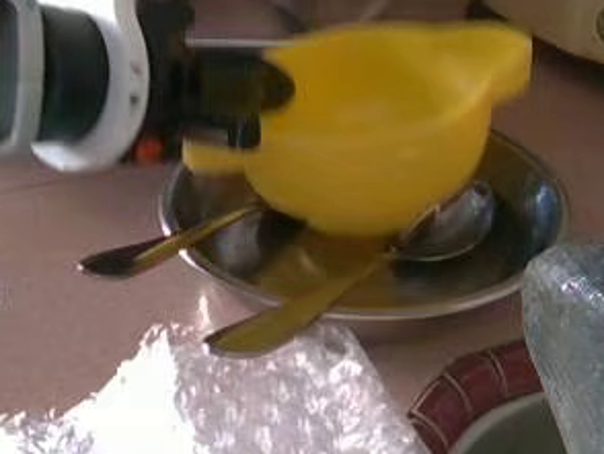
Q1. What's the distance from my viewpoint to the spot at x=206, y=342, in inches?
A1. 10.1 in.

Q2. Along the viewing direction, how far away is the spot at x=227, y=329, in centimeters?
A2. 26.2 cm.

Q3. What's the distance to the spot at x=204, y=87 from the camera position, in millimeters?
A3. 297 mm.

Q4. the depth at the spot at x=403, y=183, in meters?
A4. 0.318 m.

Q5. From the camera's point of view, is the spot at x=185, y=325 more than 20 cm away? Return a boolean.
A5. True

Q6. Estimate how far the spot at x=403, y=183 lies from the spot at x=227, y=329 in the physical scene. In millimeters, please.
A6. 98 mm.

